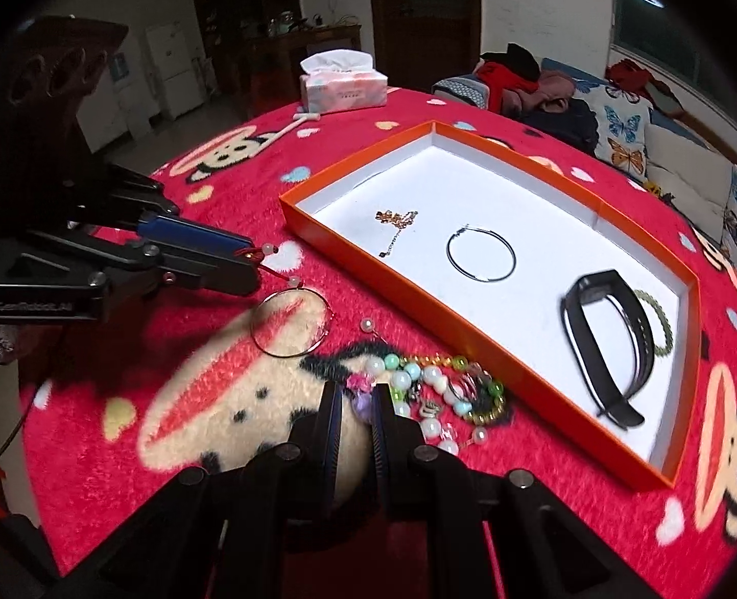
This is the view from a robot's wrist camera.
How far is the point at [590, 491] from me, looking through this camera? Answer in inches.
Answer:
approx. 4.3 inches
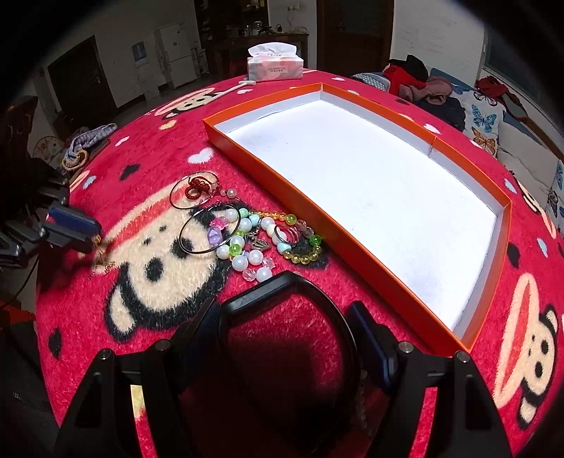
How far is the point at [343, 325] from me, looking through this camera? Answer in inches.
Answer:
approx. 4.3 inches
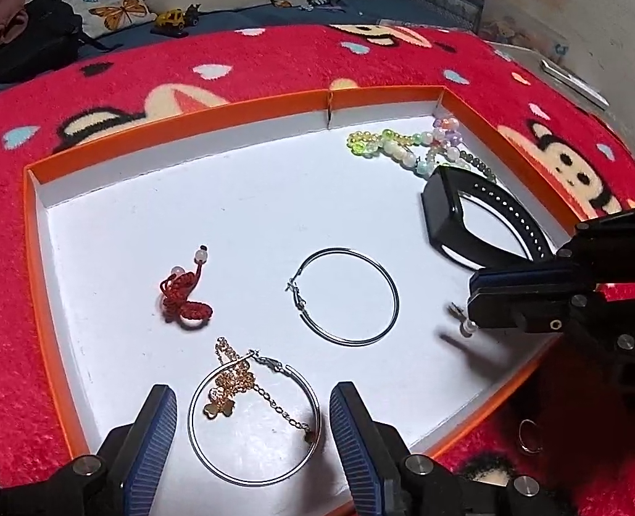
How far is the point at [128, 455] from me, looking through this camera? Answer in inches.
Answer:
approx. 2.9 inches
